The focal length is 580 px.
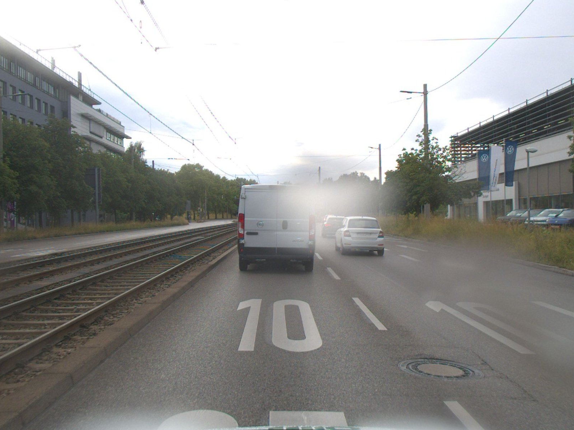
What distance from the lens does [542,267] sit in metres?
17.7

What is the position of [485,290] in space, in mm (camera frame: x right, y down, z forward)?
(4173, 1511, 12198)

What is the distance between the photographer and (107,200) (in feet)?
235

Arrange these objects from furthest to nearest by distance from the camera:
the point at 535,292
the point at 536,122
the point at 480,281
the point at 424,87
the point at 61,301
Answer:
the point at 536,122, the point at 424,87, the point at 480,281, the point at 535,292, the point at 61,301

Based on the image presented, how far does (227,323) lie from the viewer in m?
8.06

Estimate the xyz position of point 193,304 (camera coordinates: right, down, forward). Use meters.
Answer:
(-1.57, 1.42, 9.68)

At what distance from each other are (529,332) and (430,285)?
5250 millimetres

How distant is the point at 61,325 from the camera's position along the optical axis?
8.28 m

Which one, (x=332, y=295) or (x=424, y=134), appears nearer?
(x=332, y=295)

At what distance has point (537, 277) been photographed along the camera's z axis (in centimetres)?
1484

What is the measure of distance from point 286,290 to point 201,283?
2.03 metres

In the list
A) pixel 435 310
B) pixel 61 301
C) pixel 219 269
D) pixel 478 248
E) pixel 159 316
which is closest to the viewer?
pixel 159 316

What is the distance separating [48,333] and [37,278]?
6.63 m

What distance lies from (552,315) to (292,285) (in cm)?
518

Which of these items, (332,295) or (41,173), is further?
(41,173)

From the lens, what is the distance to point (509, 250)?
2161cm

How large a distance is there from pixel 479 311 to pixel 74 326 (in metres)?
6.16

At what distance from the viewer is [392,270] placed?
1619 cm

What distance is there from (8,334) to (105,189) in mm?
67028

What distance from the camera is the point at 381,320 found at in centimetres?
844

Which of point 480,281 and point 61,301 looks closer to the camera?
point 61,301

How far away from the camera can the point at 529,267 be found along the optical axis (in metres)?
17.7

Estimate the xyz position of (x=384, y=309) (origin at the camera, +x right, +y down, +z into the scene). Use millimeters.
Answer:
(1583, 1457, 9391)
